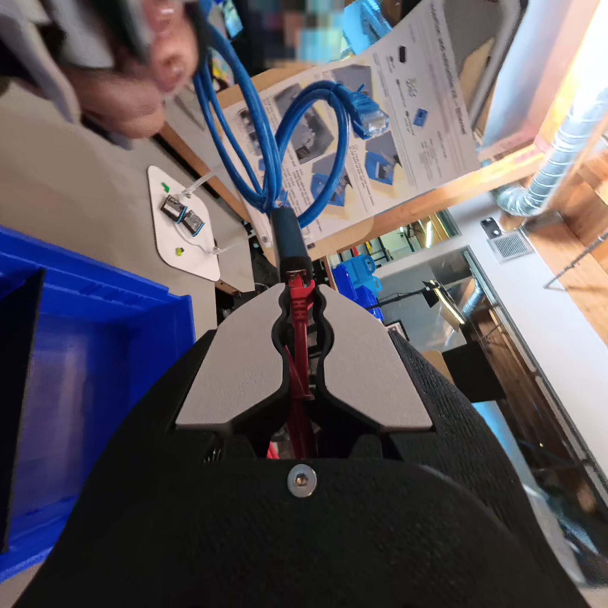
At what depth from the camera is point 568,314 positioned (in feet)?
9.86

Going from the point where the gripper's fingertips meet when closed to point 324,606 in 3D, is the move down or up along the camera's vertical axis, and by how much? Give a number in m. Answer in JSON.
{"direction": "down", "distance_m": 0.051}

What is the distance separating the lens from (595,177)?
223.7 cm

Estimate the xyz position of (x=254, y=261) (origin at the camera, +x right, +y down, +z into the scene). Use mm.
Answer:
(-509, -434, 2601)

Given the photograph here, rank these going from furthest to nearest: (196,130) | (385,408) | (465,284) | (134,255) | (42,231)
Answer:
(465,284) > (196,130) > (134,255) > (42,231) > (385,408)

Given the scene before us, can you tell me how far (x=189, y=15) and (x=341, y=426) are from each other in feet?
0.56

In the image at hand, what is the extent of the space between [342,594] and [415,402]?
4.3 cm

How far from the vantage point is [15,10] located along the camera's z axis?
3.25 inches

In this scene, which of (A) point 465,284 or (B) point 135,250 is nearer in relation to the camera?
(B) point 135,250

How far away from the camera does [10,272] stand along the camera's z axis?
216mm

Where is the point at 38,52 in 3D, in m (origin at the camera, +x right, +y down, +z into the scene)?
(-0.099, -0.094, 0.095)

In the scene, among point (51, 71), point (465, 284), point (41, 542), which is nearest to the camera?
point (51, 71)

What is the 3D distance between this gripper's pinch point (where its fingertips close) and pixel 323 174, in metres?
0.43

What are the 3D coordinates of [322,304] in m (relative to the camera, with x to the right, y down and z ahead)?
(0.008, 0.000, 0.111)

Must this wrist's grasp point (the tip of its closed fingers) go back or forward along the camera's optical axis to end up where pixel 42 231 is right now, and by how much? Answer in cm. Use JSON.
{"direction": "forward", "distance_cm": 15.5}

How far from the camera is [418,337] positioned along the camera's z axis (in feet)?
12.21

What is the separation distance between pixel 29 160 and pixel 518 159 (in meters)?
3.48

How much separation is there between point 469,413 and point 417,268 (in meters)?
4.33

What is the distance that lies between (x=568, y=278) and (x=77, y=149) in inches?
173.86

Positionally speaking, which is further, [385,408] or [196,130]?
[196,130]

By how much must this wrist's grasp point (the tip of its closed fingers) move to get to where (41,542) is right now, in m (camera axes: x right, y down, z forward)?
(-0.165, 0.159, 0.016)

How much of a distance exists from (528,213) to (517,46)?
4.877 feet

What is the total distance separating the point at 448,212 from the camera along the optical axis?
3.95 metres

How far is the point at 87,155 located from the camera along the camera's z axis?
0.39m

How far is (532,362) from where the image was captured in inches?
120.74

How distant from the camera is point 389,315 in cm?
399.7

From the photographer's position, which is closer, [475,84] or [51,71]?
[51,71]
